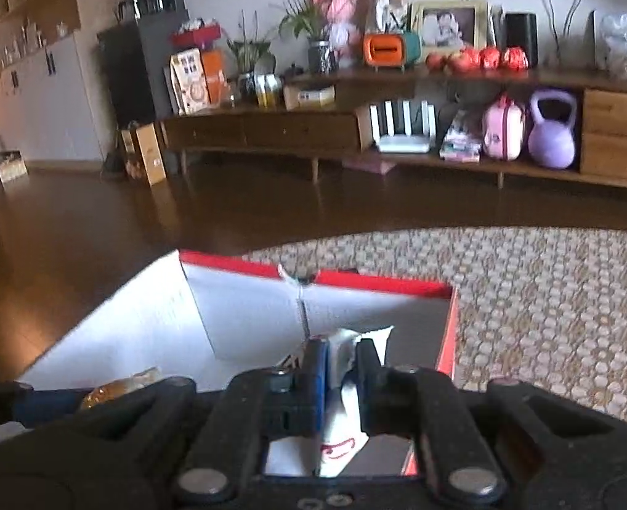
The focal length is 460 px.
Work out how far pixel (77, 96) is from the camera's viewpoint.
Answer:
The camera is 2.61 m from pixel (77, 96).
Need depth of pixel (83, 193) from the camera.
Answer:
It's roughly 2.59 m from the lens.
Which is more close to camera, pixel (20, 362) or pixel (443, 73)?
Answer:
Looks like pixel (20, 362).
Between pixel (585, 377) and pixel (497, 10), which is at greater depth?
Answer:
Pixel (497, 10) lies farther out.
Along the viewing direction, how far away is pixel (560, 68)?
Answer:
I'd estimate 1.39 m.
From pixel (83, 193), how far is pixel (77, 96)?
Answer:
Just about 0.67 m.
